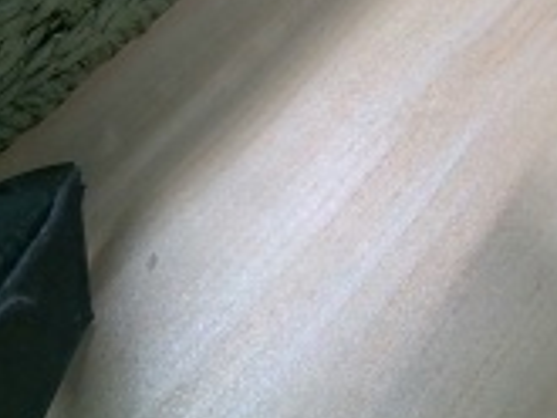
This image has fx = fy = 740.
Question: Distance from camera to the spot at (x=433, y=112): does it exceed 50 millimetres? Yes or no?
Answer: Yes

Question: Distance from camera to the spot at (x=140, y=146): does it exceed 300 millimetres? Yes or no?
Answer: No

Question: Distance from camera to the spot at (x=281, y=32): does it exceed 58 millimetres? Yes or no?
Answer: Yes

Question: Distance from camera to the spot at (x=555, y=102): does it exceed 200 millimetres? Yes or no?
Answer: No

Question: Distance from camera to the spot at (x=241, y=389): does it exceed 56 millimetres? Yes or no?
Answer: Yes

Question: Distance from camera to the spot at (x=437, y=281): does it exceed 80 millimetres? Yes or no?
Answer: Yes

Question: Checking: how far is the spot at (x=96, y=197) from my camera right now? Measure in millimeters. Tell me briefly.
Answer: It's roughly 114 millimetres from the lens.

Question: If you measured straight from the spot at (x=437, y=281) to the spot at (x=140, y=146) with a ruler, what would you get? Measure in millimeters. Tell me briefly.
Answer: 51 millimetres

